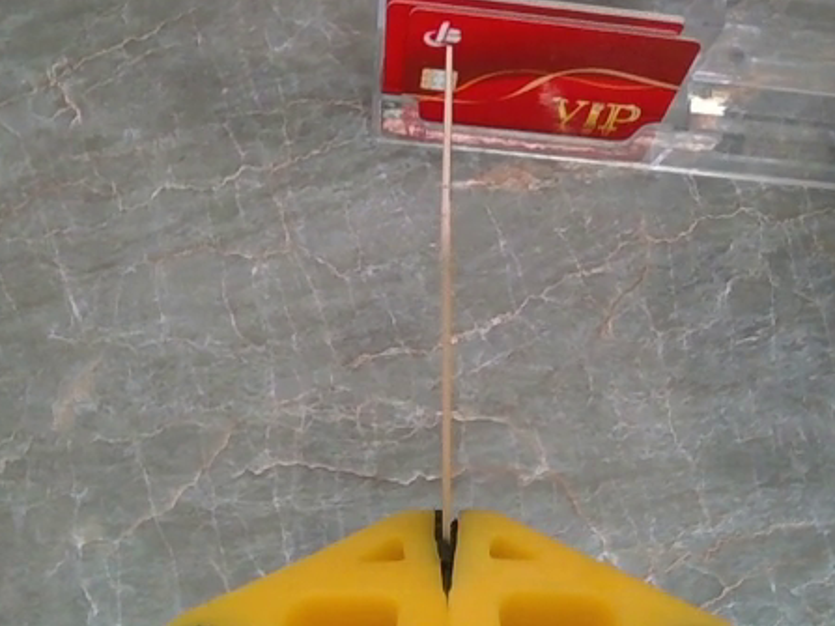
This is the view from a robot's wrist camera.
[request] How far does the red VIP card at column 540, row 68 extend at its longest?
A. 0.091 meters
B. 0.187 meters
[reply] A
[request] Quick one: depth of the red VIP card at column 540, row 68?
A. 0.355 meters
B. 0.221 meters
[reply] B
